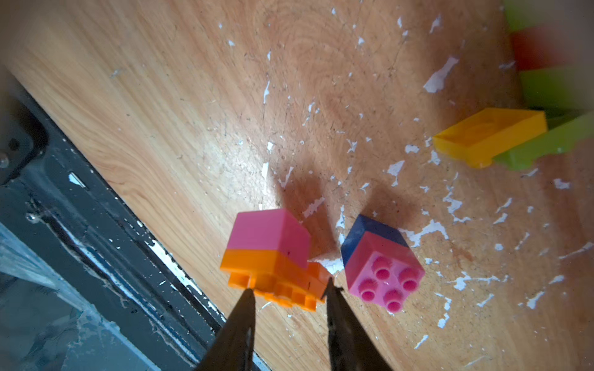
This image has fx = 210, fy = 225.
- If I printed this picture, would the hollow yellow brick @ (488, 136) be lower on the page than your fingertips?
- no
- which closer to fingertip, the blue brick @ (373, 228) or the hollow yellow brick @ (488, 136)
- the blue brick
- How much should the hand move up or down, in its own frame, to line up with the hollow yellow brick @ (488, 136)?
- 6.2 cm up
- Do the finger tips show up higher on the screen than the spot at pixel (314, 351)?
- yes
